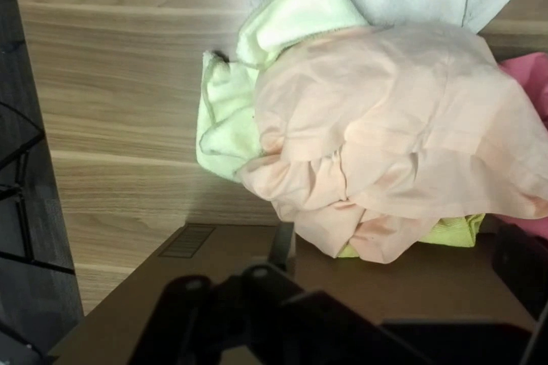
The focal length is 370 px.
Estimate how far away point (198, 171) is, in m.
0.459
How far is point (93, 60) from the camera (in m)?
0.426
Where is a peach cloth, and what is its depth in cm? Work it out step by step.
Pixel: (406, 141)
Edge pixels: (242, 182), (528, 98)
Size in pixels = √((528 − 242)² + (182 − 98)²) = 298 px
Actual size ≈ 26.6 cm
Depth = focal length × actual size ÷ size in pixels = 370 × 26.6 ÷ 298 = 33.0 cm
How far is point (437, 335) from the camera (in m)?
0.091
